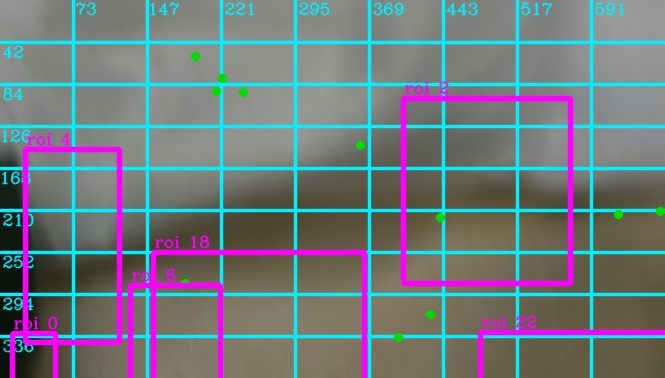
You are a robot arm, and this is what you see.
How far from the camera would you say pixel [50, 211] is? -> approx. 93 millimeters
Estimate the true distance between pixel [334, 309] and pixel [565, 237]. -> approx. 30 millimeters
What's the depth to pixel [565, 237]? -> approx. 99 millimeters
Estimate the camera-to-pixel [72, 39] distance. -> approx. 102 millimeters
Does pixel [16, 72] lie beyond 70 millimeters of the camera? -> yes
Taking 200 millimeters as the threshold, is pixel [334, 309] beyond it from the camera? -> no
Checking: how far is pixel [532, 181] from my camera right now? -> approx. 99 millimeters
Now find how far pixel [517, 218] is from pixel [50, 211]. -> approx. 55 millimeters
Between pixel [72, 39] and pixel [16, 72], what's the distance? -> approx. 8 millimeters
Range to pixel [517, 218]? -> approx. 98 millimeters
